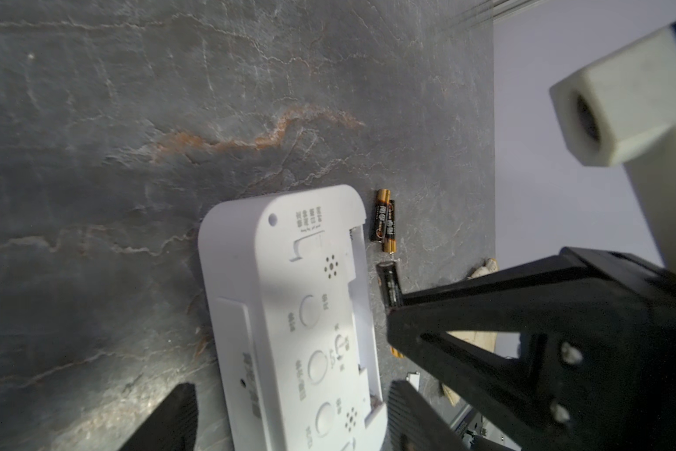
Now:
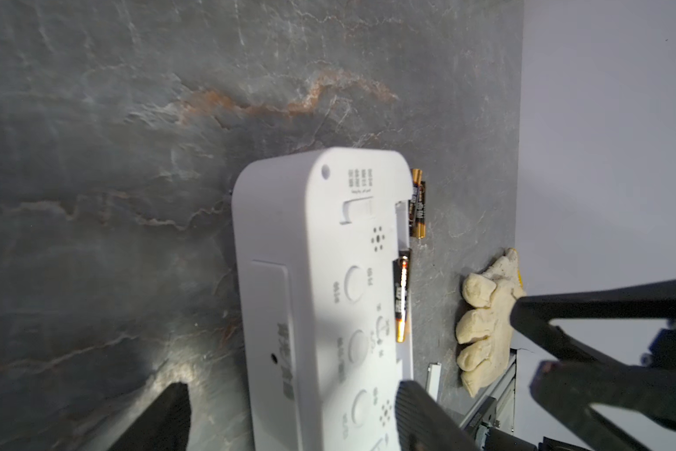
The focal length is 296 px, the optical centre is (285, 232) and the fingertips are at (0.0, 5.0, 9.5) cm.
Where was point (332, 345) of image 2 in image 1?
[290, 368]
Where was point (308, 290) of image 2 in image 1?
[264, 325]
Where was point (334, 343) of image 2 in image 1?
[293, 366]
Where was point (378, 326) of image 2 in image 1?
[336, 344]
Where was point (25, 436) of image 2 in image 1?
[10, 445]
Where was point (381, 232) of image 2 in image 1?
[334, 260]
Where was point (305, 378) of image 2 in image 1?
[269, 399]
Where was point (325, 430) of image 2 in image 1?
[289, 443]
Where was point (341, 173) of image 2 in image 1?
[288, 217]
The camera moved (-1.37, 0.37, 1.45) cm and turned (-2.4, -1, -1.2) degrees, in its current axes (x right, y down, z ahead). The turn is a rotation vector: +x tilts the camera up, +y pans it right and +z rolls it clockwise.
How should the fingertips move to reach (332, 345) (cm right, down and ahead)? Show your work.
Same point in image 1: (290, 368)
Lens distortion: small
Corrected for the turn = (290, 368) rotated by (2.4, 1, 1.2) degrees = (292, 353)
Disparity in x = 292 − 332 = -40 px
Pixels from centre = 292 − 285 = 7 px
Depth = (focal length × move right − pixels from centre × move ahead) ÷ disparity = (296 × (-1.37) − 7 × 1.45) ÷ (-40) = (-405.52 − 10.15) ÷ (-40) = -415.67 ÷ (-40) = 10.4 cm
Right of the camera ≈ 1.6 cm
Down from the camera ≈ 3.7 cm
From the fingertips = (right, down, depth) − fingertips = (1.6, 3.7, 10.4) − (0.0, 5.0, 9.5) = (1.6, -1.3, 0.9) cm
Would the fingertips close on that exact spot? maybe
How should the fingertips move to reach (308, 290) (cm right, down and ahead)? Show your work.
Same point in image 1: (264, 325)
Lens distortion: small
Corrected for the turn = (264, 325) rotated by (2.4, 1, 1.2) degrees = (268, 311)
Disparity in x = 268 − 308 = -40 px
Pixels from centre = 268 − 285 = -17 px
Depth = (focal length × move right − pixels from centre × move ahead) ÷ disparity = (296 × (-1.37) − (-17) × 1.45) ÷ (-40) = (-405.52 − (-24.65)) ÷ (-40) = -380.87 ÷ (-40) = 9.5 cm
Right of the camera = (x − centre x) × depth ÷ focal length = (308 − 285) × 9.5 ÷ 296 = 0.7 cm
Down from the camera = (y − centre y) × depth ÷ focal length = (290 − 232) × 9.5 ÷ 296 = 1.9 cm
From the fingertips = (right, down, depth) − fingertips = (0.7, 1.9, 9.5) − (0.0, 5.0, 9.5) = (0.7, -3.1, 0.0) cm
Would the fingertips close on that exact spot? no
